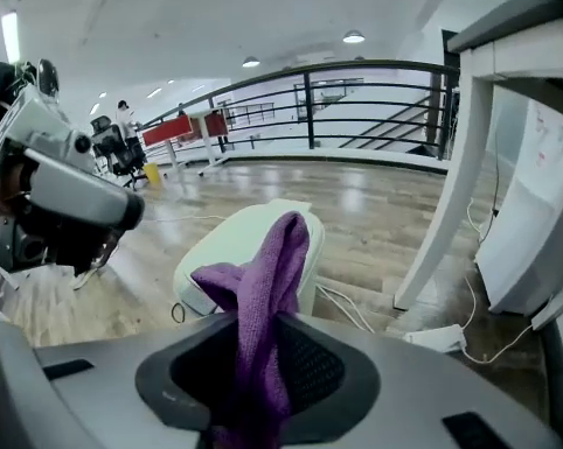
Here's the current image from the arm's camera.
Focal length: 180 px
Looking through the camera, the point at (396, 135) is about 267.9 cm away.
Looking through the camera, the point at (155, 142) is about 196.0 cm away.
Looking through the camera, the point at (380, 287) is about 63.5 cm away.
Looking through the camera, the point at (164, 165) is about 314.1 cm away.
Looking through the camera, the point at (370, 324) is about 52.6 cm away.
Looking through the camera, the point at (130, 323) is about 54.4 cm away.
